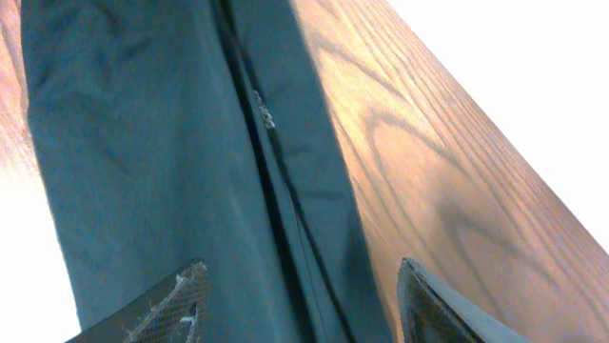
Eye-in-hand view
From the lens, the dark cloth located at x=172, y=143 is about 0.244 m away.
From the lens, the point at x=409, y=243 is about 0.248 m away.
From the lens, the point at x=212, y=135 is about 0.251 m away.
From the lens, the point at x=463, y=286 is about 0.244 m away.
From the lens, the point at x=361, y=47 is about 0.301 m away.
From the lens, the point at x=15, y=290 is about 0.198 m away.
